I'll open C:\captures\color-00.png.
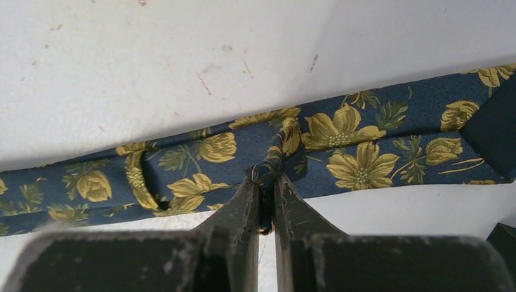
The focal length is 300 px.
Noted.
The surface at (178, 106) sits 19.5 cm from the camera.
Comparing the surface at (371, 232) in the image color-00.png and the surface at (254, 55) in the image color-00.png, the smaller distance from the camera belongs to the surface at (254, 55) in the image color-00.png.
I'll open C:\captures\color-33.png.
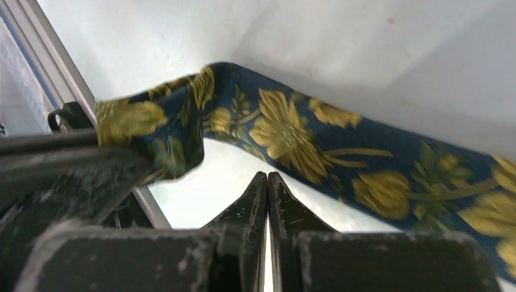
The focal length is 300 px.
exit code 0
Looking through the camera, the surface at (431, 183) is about 9.8 cm away.
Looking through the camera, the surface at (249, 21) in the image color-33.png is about 13.9 cm away.
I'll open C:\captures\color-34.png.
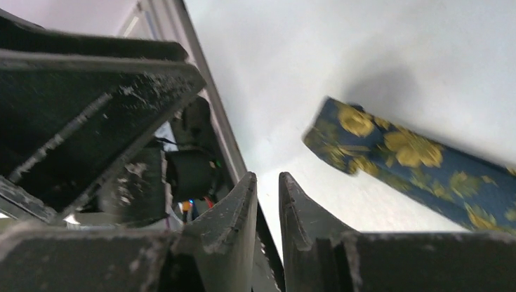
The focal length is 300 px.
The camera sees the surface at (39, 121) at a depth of 11.5 cm.
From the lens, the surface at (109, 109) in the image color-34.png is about 12.3 cm away.
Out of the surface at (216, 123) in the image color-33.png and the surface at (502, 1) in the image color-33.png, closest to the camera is the surface at (502, 1) in the image color-33.png.
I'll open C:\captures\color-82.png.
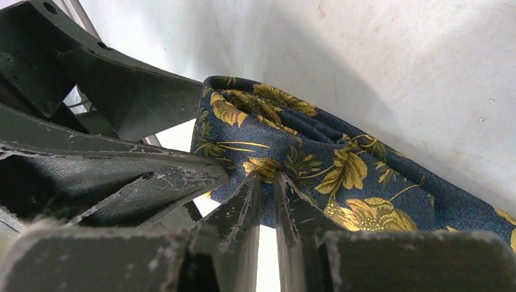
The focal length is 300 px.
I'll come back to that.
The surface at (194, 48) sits 22.8 cm from the camera.
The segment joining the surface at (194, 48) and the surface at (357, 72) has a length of 13.1 cm.
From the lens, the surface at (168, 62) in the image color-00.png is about 18.6 cm away.
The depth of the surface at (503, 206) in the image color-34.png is 18.9 cm.
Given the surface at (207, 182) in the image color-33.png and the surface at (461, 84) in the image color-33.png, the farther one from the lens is the surface at (207, 182) in the image color-33.png.
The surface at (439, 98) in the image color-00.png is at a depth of 16.7 cm.
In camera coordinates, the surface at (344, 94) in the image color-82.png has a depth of 15.5 cm.
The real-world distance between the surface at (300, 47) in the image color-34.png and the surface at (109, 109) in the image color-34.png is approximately 22.2 cm.
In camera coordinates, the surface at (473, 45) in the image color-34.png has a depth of 20.7 cm.
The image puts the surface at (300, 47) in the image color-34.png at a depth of 30.1 cm.
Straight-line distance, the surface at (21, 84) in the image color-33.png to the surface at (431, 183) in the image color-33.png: 44.9 cm.
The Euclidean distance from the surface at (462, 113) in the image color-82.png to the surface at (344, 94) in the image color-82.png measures 5.4 cm.
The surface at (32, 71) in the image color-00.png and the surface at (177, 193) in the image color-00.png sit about 12.4 cm from each other.
